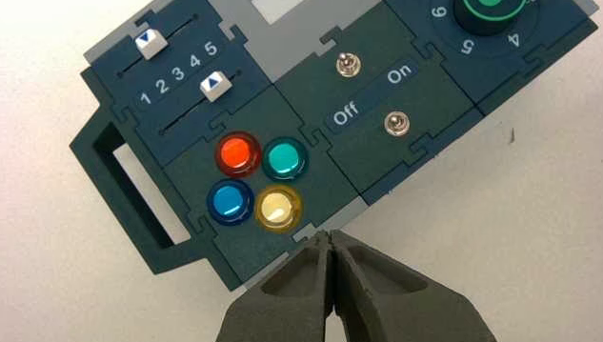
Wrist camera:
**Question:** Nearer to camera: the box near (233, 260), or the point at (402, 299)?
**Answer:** The point at (402, 299).

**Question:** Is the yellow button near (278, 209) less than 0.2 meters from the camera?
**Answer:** No.

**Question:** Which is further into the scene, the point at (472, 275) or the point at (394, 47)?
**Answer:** The point at (472, 275).

